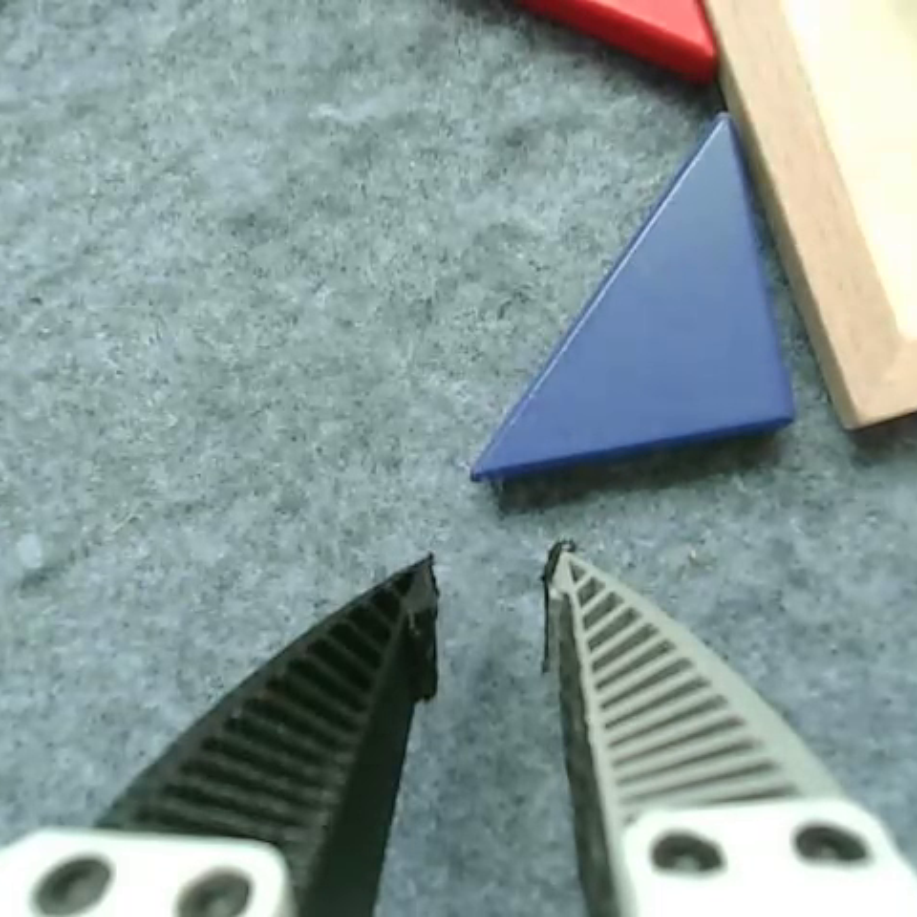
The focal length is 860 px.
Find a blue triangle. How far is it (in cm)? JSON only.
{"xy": [667, 362], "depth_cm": 12.5}
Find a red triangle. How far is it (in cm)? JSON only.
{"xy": [667, 33], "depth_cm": 12.9}
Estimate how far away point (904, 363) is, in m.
0.121
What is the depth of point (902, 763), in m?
0.126
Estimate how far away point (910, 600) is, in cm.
12.7
